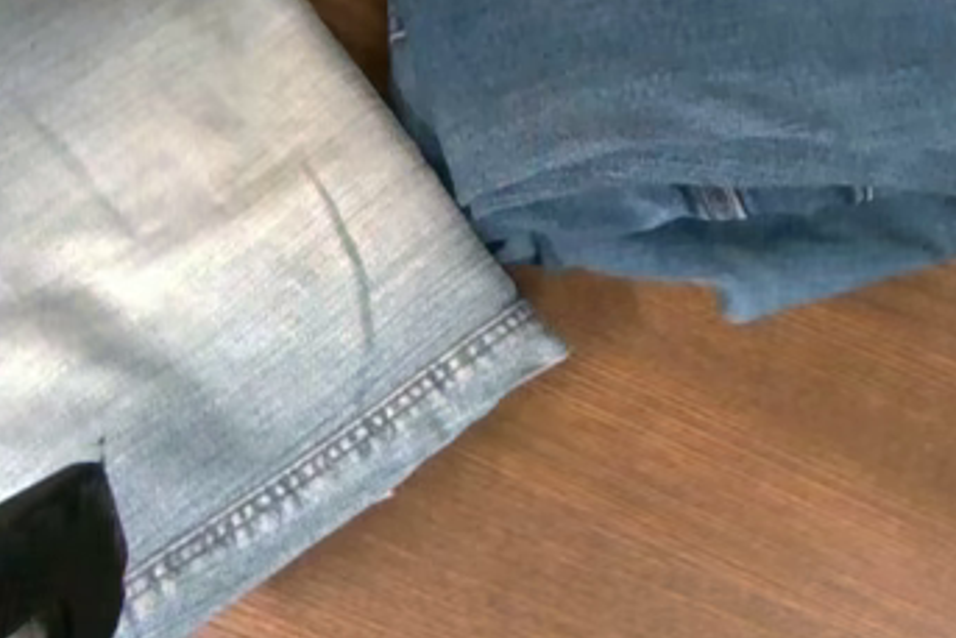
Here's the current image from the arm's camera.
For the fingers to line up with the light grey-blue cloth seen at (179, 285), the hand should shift 0.114 m to the left.
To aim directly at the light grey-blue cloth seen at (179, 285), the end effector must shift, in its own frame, down.
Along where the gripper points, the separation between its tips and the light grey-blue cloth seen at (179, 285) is 0.155 m.
